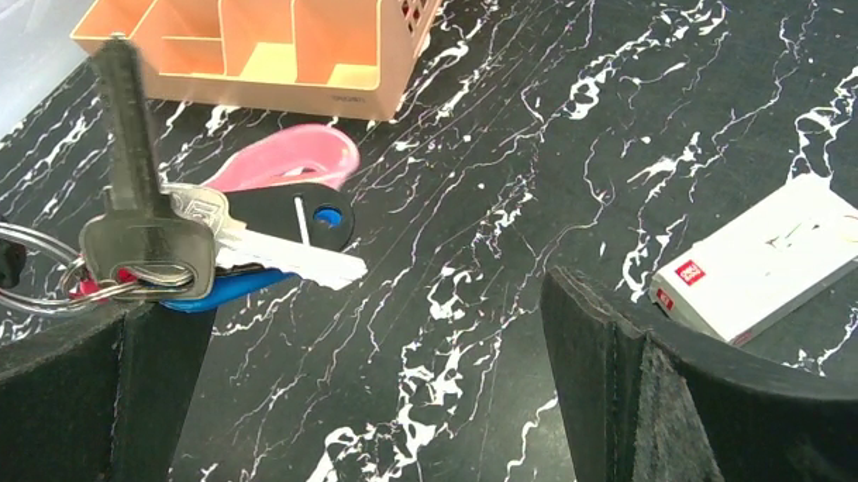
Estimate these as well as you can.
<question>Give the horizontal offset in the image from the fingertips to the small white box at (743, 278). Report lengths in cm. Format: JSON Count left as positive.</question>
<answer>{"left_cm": -19.8}</answer>
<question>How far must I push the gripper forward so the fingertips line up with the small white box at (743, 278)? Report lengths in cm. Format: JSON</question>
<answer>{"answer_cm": 8.3}</answer>
